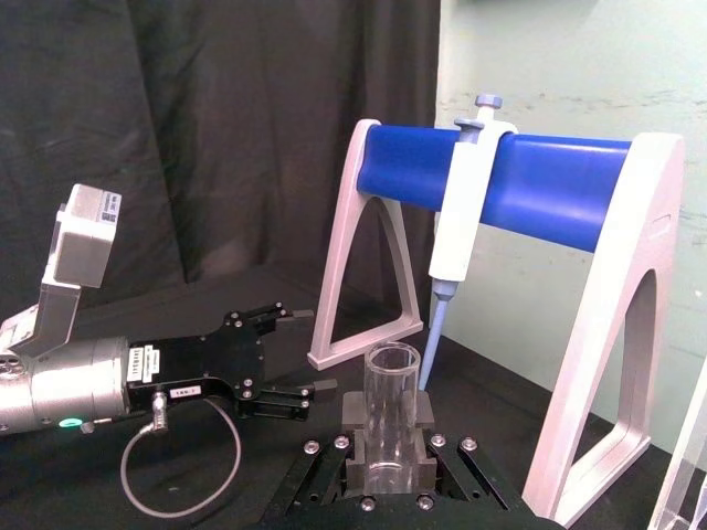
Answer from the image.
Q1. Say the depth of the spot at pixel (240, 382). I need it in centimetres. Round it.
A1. 32 cm

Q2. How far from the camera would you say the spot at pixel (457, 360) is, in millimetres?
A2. 535 mm

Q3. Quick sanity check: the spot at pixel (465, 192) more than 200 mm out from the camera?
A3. yes

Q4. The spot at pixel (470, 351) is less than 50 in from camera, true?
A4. yes

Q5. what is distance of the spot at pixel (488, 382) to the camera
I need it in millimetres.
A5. 496 mm

